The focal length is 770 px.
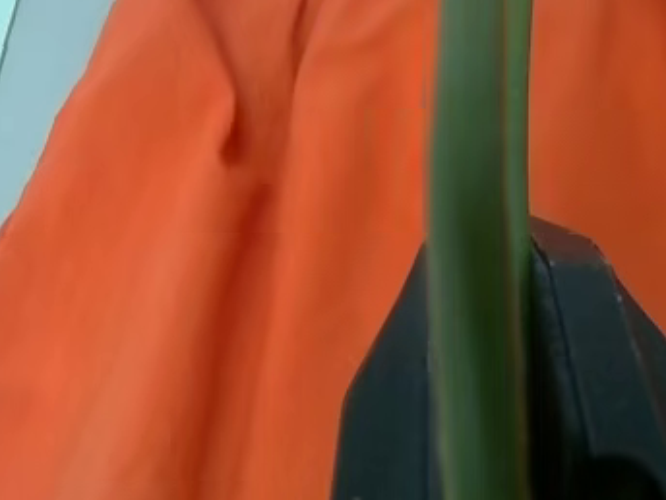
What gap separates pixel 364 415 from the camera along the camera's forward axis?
67mm

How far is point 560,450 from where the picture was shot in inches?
2.43

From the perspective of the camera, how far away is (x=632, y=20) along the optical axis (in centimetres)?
21.8

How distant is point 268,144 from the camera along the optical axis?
252mm

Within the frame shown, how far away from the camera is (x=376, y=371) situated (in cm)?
7.0

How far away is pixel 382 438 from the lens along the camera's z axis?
2.54 inches

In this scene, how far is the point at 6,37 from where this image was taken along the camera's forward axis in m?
0.37
